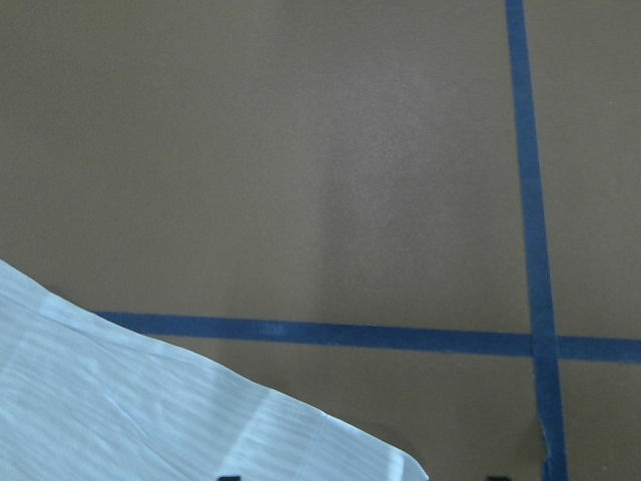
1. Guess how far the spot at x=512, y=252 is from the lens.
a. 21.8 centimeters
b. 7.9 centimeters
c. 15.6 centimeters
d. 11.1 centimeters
a
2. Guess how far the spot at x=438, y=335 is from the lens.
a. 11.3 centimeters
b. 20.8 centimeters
b
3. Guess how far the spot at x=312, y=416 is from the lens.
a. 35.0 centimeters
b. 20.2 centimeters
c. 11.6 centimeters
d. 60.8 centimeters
b
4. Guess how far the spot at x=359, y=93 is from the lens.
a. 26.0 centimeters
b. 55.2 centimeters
a
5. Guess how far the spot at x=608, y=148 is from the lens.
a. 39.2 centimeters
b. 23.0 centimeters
b
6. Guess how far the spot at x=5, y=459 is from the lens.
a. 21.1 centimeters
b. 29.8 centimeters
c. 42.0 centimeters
a
